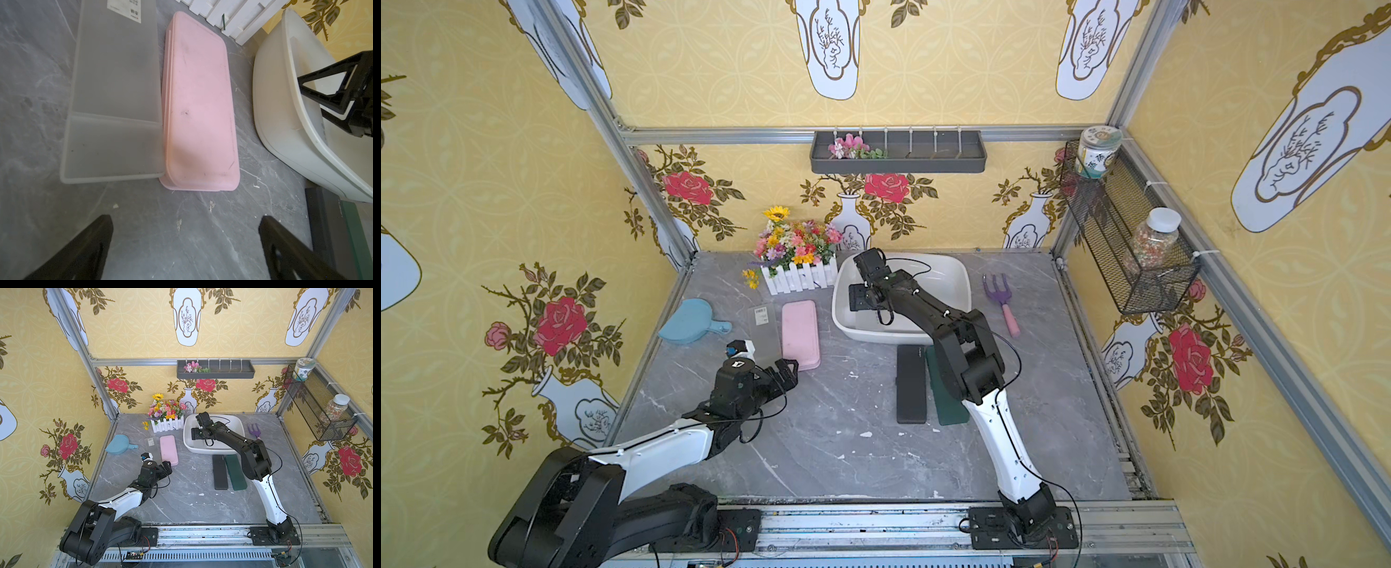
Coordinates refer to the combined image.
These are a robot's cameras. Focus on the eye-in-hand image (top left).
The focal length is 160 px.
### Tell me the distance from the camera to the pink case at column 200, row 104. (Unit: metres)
About 0.166 metres

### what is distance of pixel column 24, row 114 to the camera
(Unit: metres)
About 0.110 metres

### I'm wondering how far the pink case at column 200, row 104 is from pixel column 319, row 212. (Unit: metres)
About 0.271 metres

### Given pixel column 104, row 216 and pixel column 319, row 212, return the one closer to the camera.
Pixel column 104, row 216

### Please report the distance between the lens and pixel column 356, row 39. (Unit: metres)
About 0.430 metres

